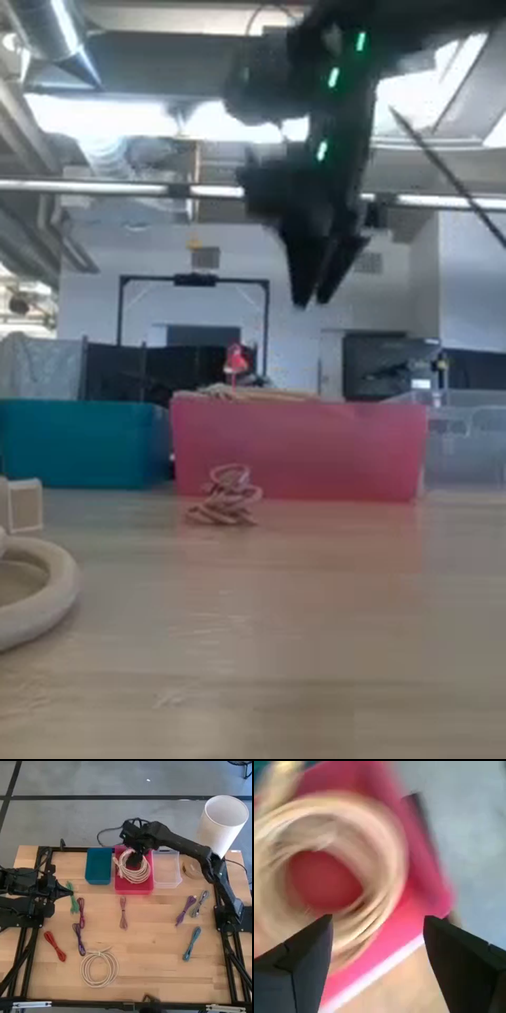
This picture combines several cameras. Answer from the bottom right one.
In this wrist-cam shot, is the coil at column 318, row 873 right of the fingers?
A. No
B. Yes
A
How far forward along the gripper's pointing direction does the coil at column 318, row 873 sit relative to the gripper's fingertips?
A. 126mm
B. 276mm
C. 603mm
A
